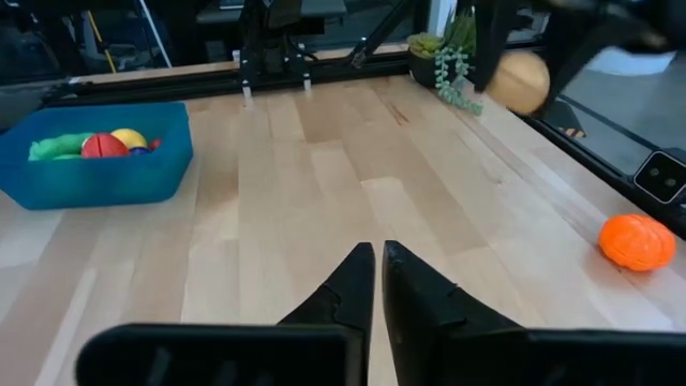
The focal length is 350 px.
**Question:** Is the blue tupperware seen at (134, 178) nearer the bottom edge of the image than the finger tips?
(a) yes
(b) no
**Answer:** b

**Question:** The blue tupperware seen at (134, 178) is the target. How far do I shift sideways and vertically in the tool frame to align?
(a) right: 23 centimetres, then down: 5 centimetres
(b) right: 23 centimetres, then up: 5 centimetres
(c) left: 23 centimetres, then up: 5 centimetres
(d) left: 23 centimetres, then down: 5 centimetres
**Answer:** d

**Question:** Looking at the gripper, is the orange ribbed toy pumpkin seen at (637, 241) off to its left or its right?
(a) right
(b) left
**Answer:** a

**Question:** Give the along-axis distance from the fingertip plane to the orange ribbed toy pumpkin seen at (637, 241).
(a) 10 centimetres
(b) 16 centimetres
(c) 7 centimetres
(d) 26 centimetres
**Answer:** b

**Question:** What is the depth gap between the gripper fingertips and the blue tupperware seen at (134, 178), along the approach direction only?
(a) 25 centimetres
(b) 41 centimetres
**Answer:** a

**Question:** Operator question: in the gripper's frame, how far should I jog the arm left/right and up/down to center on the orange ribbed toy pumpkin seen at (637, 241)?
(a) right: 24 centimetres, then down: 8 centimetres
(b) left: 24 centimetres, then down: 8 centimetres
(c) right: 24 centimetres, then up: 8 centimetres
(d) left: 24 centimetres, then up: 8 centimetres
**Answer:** a

